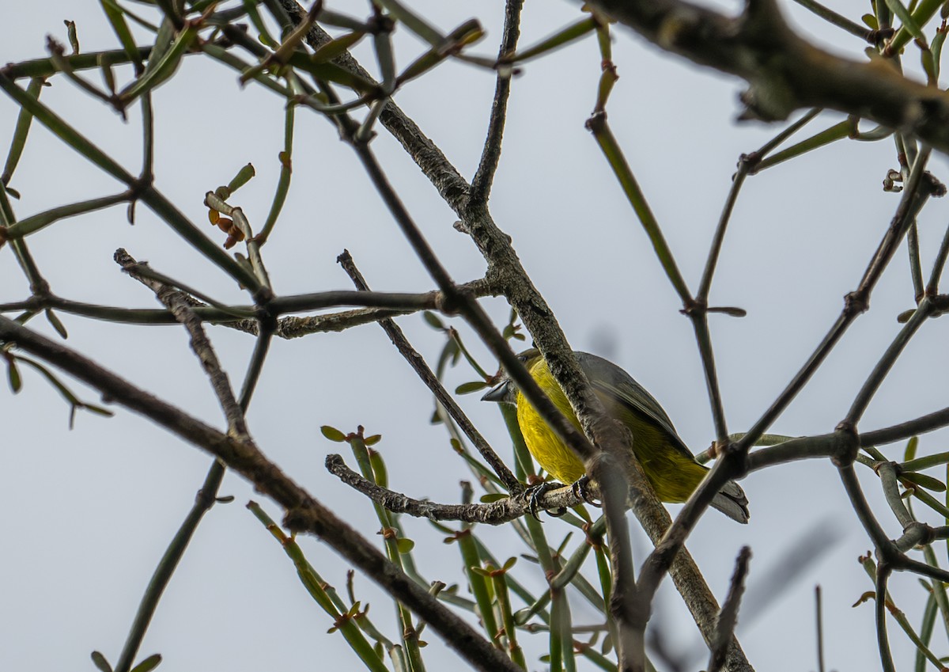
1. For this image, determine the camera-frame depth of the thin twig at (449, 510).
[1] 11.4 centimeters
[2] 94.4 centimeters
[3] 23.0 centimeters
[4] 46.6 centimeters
4
